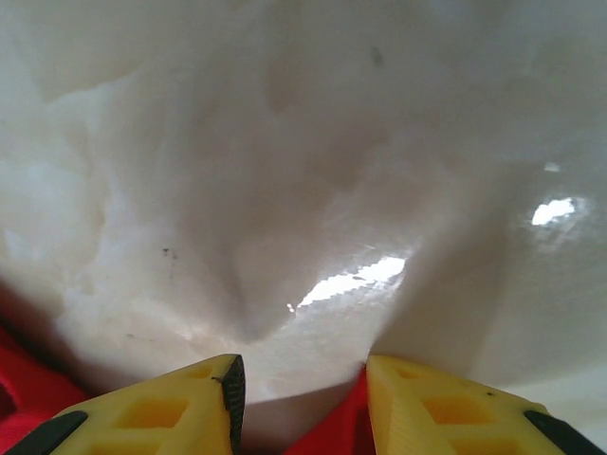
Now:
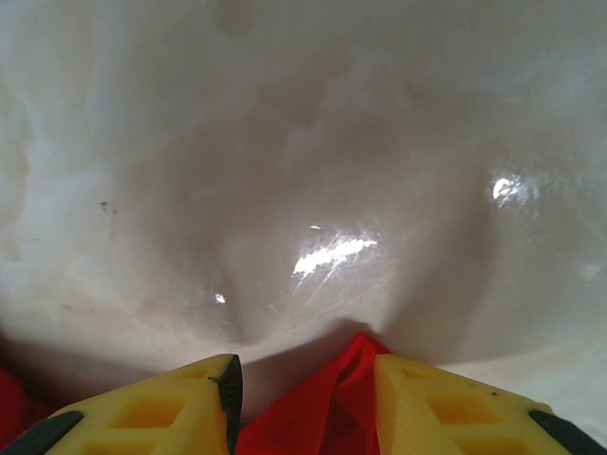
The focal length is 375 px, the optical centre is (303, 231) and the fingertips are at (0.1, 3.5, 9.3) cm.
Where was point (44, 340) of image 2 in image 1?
[109, 364]
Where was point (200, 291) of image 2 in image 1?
[238, 321]
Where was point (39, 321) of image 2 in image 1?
[106, 347]
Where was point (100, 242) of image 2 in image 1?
[160, 281]
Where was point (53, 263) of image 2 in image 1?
[120, 298]
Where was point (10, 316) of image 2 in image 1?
[82, 341]
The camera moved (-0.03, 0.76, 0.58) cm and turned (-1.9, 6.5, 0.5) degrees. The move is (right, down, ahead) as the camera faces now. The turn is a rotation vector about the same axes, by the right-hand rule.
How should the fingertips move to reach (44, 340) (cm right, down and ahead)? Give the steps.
In image 1: (109, 364)
Lens distortion: small
Without the rotation = (109, 364) rotated by (1.9, -6.5, -0.5) degrees = (55, 361)
Parallax in y = 361 − 340 = 21 px
Pixels from centre = 361 − 231 = 130 px
Depth = (focal length × move down − pixels from centre × move ahead) ÷ parallax = (375 × 0.76 − 130 × 0.58) ÷ 21 = (285 − 75.4) ÷ 21 = 209.6 ÷ 21 = 10.0 cm
Right of the camera = (x − centre x) × depth ÷ focal length = (44 − 303) × 10.0 ÷ 375 = -6.9 cm
Down from the camera = (y − centre y) × depth ÷ focal length = (340 − 231) × 10.0 ÷ 375 = 2.9 cm
From the fingertips = (right, down, depth) − fingertips = (-6.9, 2.9, 10.0) − (0.1, 3.5, 9.3) = (-7.0, -0.6, 0.7) cm
If I closed now, would that point be between the fingertips? no
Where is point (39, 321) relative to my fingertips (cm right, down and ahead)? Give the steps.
In image 1: (106, 347)
Lens distortion: small
Without the rotation = (106, 347) rotated by (1.9, -6.5, -0.5) degrees = (51, 343)
Parallax in y = 343 − 321 = 22 px
Pixels from centre = 343 − 231 = 112 px
Depth = (focal length × move down − pixels from centre × move ahead) ÷ parallax = (375 × 0.76 − 112 × 0.58) ÷ 22 = (285 − 64.96) ÷ 22 = 220.04 ÷ 22 = 10.0 cm
Right of the camera ≈ -7.2 cm
Down from the camera ≈ 2.4 cm
From the fingertips = (right, down, depth) − fingertips = (-7.2, 2.4, 10.0) − (0.1, 3.5, 9.3) = (-7.3, -1.1, 0.7) cm
If I closed now, would that point be between the fingertips? no
